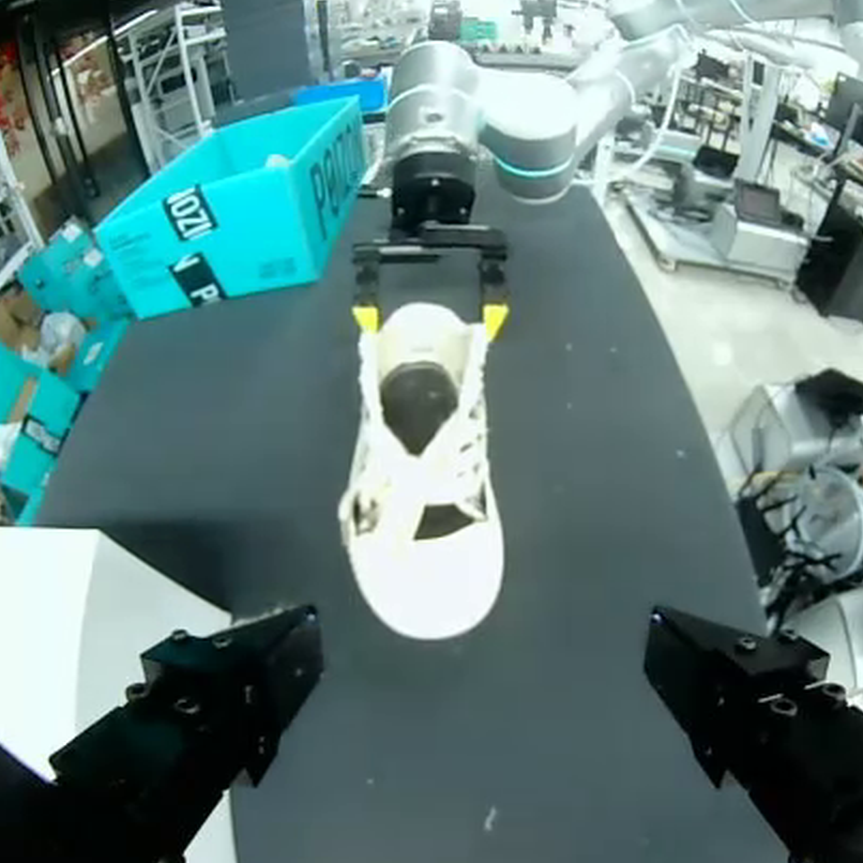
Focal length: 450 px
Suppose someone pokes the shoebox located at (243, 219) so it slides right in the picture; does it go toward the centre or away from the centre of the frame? toward the centre
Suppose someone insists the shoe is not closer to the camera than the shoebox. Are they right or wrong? wrong
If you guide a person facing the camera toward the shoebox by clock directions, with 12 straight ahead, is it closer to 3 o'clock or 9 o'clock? 3 o'clock
